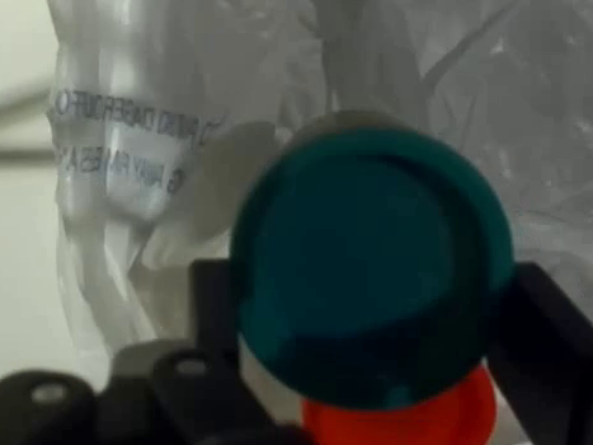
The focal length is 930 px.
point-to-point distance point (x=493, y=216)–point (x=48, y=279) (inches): 7
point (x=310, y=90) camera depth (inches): 10
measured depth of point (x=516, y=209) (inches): 11
